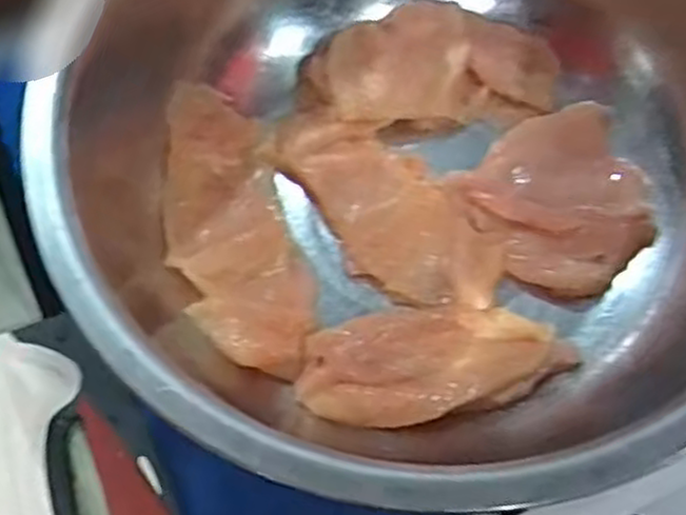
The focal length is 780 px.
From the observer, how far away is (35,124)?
351mm

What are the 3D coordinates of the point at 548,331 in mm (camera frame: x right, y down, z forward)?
(110, 39, 418)

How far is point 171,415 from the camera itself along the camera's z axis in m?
0.312

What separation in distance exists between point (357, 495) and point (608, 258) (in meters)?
0.216

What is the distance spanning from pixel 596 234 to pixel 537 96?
10.1 centimetres

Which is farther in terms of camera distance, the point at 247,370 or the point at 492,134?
the point at 492,134

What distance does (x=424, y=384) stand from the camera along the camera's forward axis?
15.95 inches

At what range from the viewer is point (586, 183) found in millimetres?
448

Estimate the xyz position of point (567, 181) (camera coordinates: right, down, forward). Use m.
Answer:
(0.129, -0.044, 0.451)

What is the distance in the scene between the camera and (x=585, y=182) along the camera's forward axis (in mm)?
449

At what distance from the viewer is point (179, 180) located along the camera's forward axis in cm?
45.3

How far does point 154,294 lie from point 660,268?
273 millimetres

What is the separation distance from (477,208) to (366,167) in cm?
7.0

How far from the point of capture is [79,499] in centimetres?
40.4

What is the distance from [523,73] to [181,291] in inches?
9.75

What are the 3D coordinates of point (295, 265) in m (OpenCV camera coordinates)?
(-0.027, 0.005, 0.449)

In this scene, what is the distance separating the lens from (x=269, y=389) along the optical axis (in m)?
0.416

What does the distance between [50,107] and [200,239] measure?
116 millimetres

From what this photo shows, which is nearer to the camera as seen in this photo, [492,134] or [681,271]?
[681,271]

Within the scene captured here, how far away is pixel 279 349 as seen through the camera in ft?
1.383
